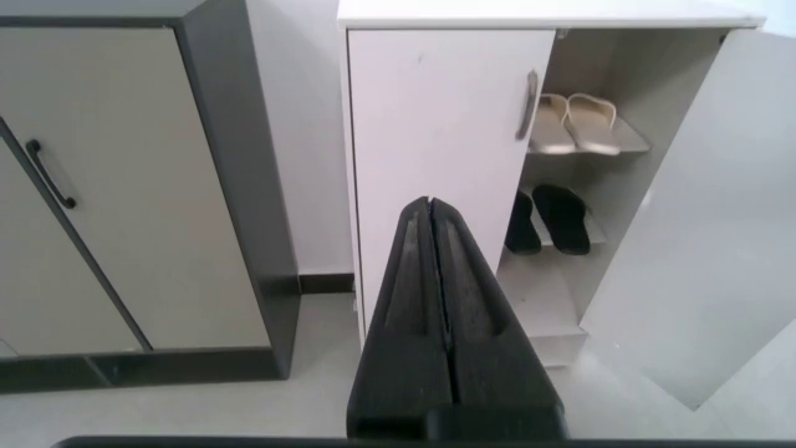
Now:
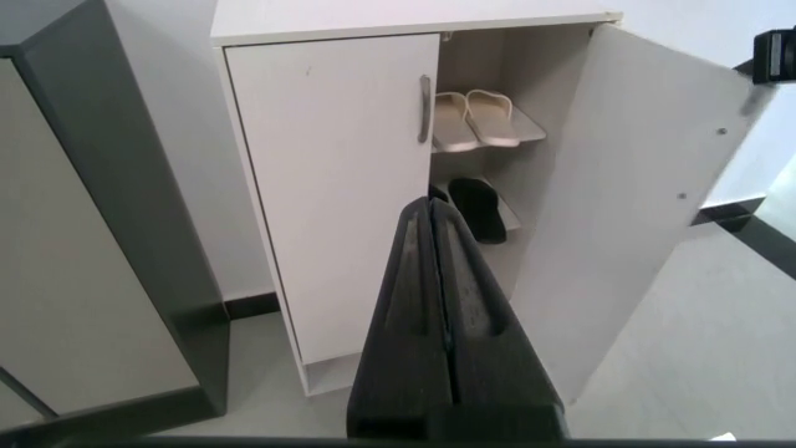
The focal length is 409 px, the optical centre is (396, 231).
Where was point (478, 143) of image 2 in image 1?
[575, 148]
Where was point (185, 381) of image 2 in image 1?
[260, 340]
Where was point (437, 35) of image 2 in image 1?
[552, 32]
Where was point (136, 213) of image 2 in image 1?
[242, 179]
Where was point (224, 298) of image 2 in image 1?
[299, 271]
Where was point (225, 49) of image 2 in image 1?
[349, 31]
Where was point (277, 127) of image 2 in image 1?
[384, 110]
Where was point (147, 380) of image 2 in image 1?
[228, 333]
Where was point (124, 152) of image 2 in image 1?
[240, 122]
